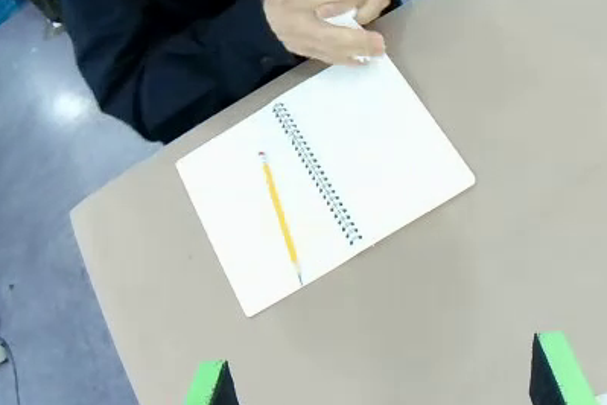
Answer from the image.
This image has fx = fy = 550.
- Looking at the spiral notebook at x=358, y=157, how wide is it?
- roughly 27.9 cm
